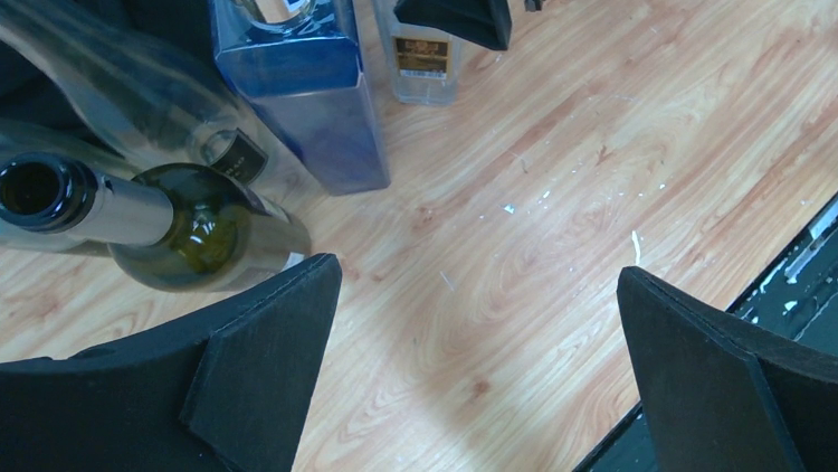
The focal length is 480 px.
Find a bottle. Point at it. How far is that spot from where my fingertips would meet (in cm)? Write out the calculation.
Where the fingertips would meet: pixel (476, 268), depth ≈ 14.9 cm
Bottle: pixel (287, 53), depth ≈ 20.2 cm
Ahead = object depth - fingertip depth = 20.2 - 14.9 = 5.3 cm
Right of the fingertips ≈ -8.0 cm
Down from the fingertips ≈ -8.4 cm
Distance = √(ahead² + right² + down²) = √(5.3² + (-8.0)² + (-8.4)²) = 12.8 cm
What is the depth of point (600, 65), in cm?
52.1
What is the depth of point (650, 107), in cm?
52.1
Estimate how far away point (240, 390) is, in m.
0.091
